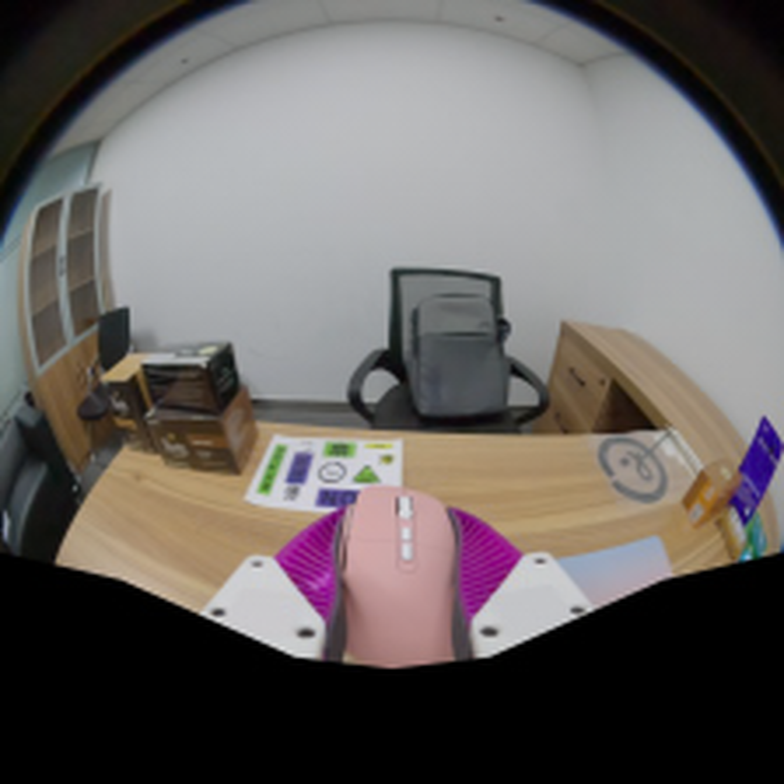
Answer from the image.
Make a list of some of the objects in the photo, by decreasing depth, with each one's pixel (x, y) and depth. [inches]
1. black office chair: [411, 288], 42.9 in
2. gray backpack: [456, 365], 38.5 in
3. wooden drawer cabinet: [586, 397], 36.4 in
4. white sticker sheet: [302, 474], 15.6 in
5. brown cardboard box: [218, 442], 14.0 in
6. black box: [194, 376], 12.4 in

